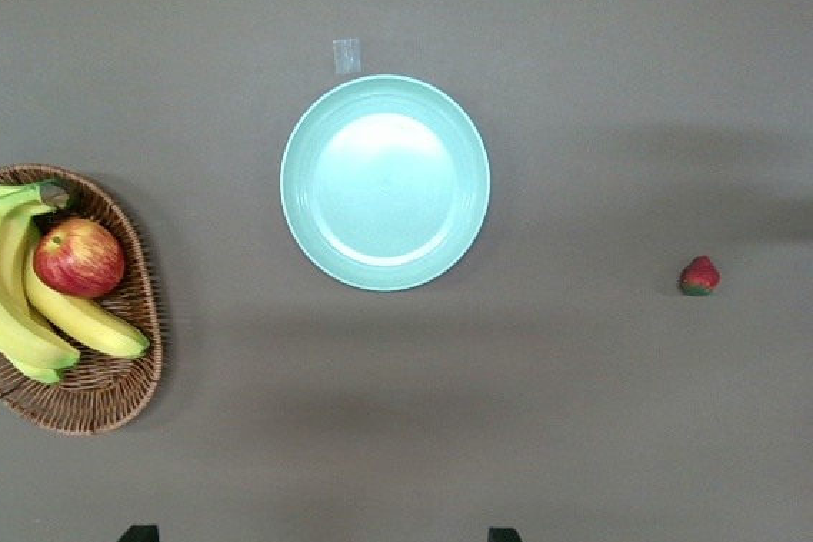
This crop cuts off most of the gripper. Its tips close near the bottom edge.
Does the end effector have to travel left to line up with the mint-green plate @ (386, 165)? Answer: no
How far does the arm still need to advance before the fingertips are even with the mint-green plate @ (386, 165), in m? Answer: 0.386 meters
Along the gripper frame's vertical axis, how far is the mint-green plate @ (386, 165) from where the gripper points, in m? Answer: up: 0.187 meters
